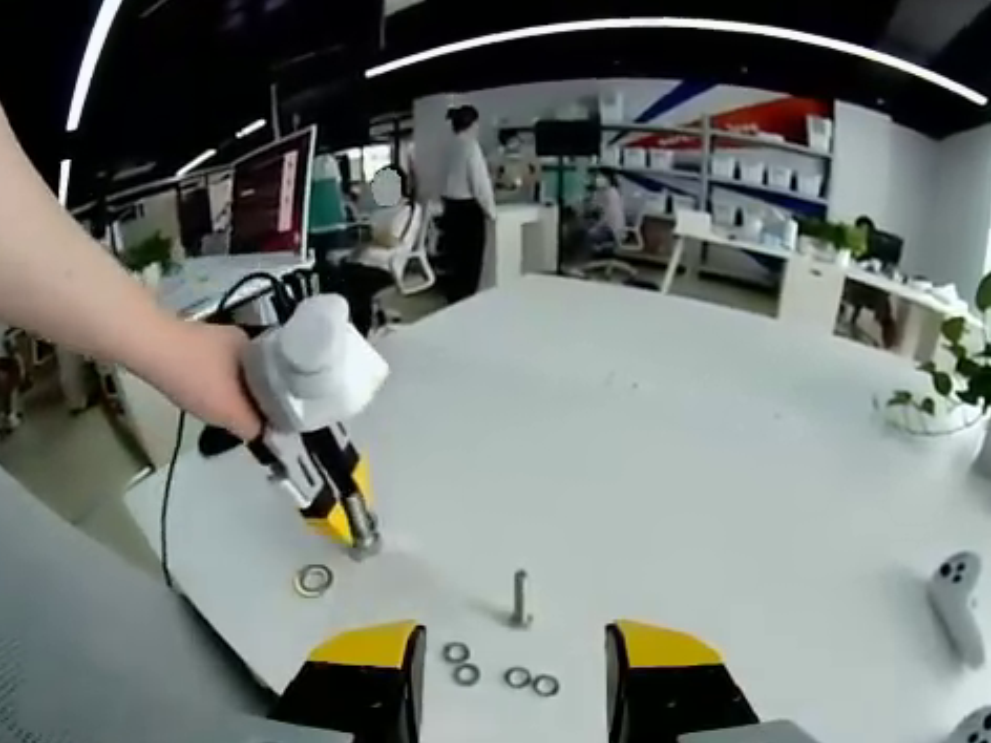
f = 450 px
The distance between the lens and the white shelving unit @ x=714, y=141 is 389.7 cm.
